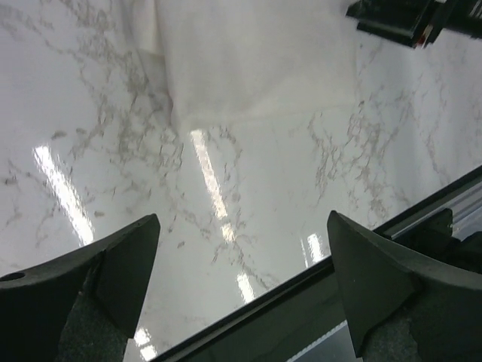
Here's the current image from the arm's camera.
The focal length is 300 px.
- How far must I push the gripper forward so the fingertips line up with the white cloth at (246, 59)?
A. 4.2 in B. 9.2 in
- B
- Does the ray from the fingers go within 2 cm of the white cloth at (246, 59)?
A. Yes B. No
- B
